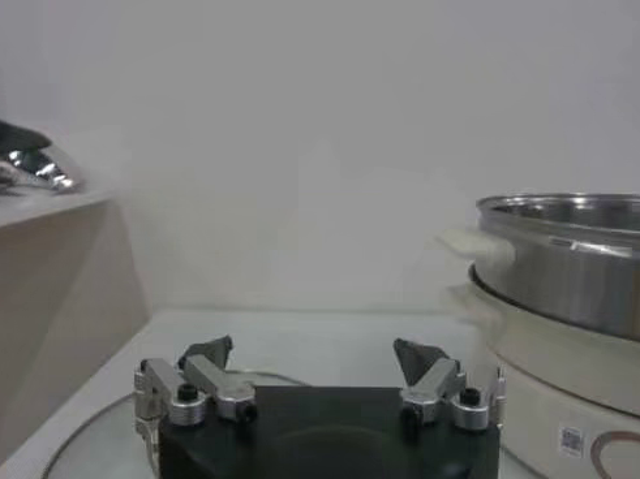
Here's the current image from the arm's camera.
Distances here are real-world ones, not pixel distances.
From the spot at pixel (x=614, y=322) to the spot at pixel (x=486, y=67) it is 470 millimetres.
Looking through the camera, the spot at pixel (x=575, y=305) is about 320 millimetres away.
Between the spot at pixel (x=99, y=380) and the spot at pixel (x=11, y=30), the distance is 566 millimetres.
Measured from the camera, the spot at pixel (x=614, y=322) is 303 millimetres away.
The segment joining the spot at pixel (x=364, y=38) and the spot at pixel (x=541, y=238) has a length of 444 millimetres.
